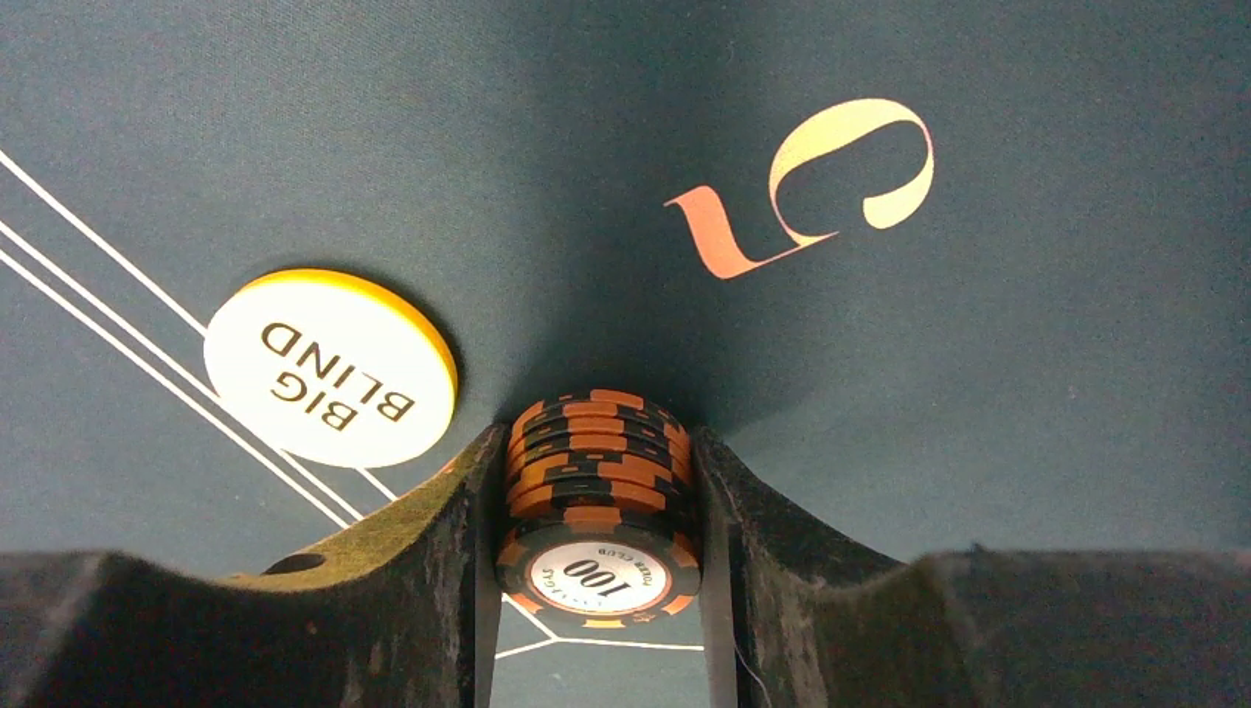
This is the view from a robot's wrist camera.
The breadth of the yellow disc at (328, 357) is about 49 mm.
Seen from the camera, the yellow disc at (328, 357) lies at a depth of 128 mm.
